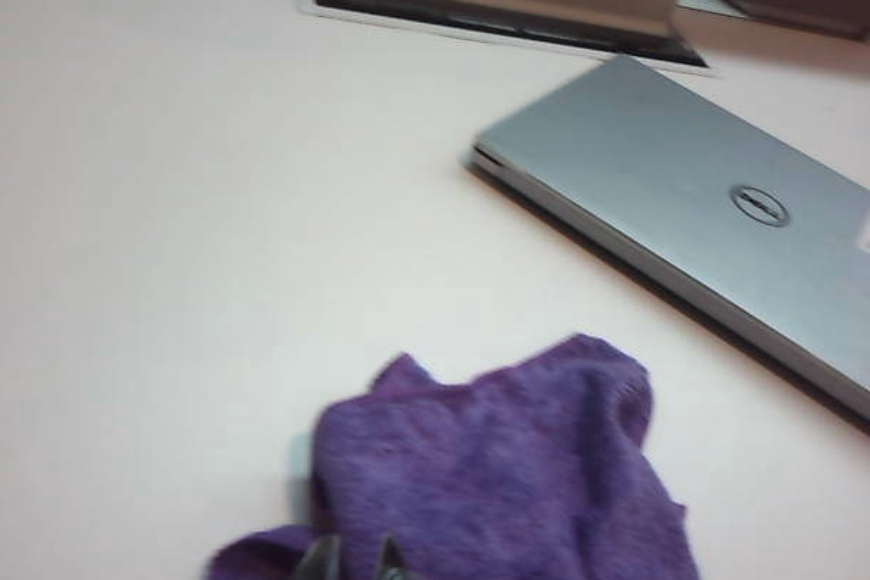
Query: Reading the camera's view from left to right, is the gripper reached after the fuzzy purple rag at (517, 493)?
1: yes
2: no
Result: 2
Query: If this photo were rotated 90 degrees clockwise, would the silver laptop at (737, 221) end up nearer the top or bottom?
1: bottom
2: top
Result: 1
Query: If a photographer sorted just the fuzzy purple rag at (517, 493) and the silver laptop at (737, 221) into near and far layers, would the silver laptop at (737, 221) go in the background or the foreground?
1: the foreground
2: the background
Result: 2
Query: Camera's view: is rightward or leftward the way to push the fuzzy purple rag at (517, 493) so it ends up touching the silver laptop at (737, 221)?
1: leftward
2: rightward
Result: 2
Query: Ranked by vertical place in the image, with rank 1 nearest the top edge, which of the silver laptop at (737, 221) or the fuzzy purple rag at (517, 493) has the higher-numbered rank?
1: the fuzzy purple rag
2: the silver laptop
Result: 1
